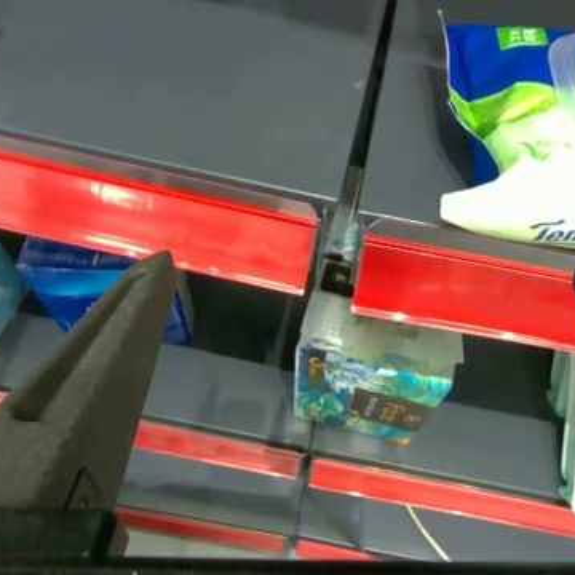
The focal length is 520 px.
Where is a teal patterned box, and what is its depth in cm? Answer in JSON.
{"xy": [374, 364], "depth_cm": 44.1}
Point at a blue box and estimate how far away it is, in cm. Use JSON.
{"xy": [72, 272], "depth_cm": 52.7}
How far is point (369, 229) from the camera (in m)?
0.245
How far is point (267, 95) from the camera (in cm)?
27.7
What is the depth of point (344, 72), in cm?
29.1
